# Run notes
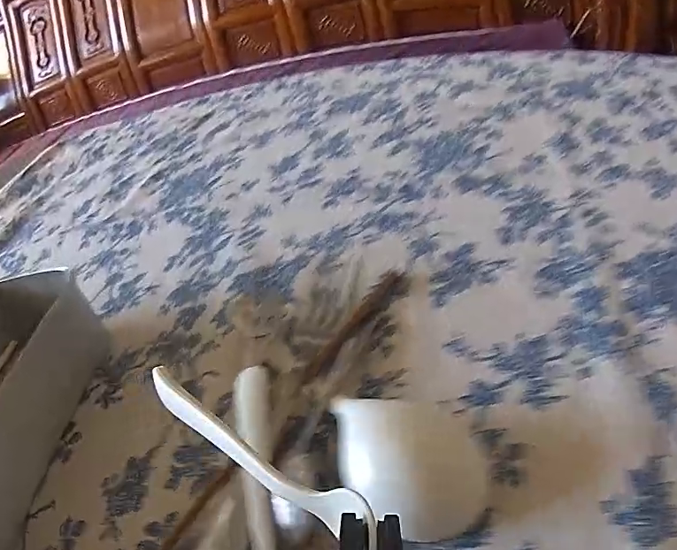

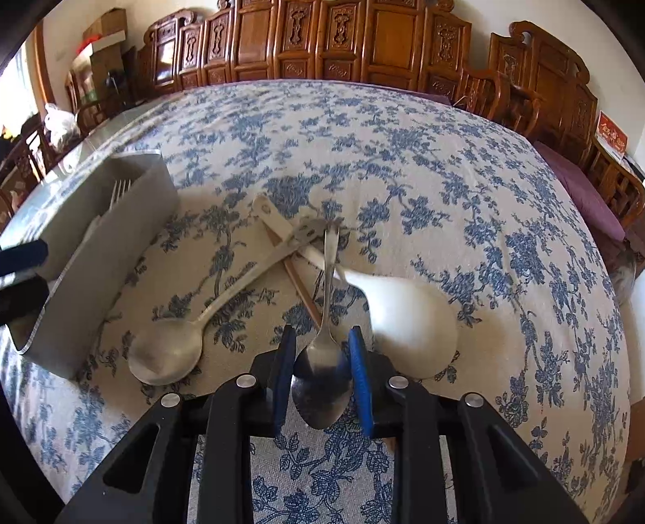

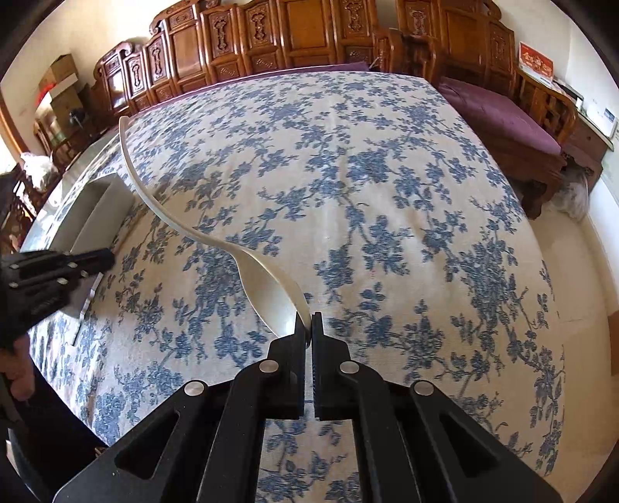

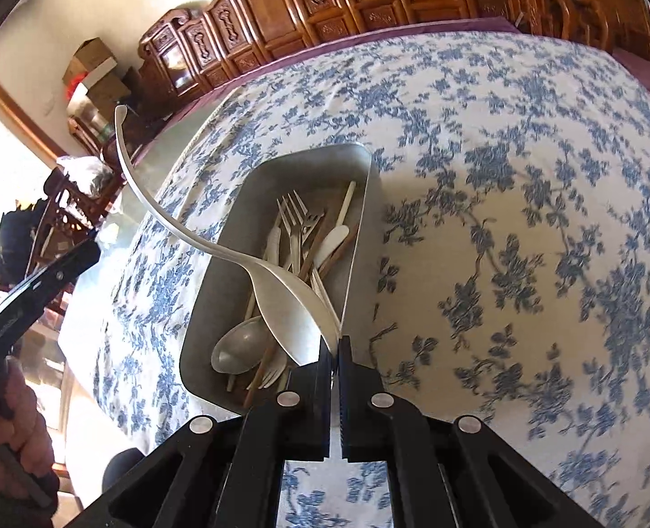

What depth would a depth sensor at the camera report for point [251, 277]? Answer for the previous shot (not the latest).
~5 in

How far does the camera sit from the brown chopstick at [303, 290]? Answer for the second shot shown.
~6 in

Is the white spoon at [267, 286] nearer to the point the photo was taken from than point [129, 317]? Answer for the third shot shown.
Yes

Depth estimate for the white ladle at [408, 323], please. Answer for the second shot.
~5 in

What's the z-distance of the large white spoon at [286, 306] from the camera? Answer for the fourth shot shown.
~5 in

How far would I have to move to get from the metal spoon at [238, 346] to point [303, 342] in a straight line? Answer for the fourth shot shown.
~3 in

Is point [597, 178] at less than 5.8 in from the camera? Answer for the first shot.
No

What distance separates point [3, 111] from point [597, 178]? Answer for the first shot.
~75 in

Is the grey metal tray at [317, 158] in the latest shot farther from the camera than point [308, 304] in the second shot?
Yes

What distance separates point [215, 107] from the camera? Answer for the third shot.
~17 in

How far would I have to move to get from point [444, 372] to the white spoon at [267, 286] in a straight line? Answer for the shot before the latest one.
~5 in

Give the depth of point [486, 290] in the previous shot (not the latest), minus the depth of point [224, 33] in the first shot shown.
-46 in

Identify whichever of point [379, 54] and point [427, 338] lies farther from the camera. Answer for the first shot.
Point [379, 54]

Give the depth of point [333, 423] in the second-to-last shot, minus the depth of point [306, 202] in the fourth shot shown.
-6 in

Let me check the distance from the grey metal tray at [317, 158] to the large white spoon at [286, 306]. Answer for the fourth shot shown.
~6 in

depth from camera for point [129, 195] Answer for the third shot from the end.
~6 in

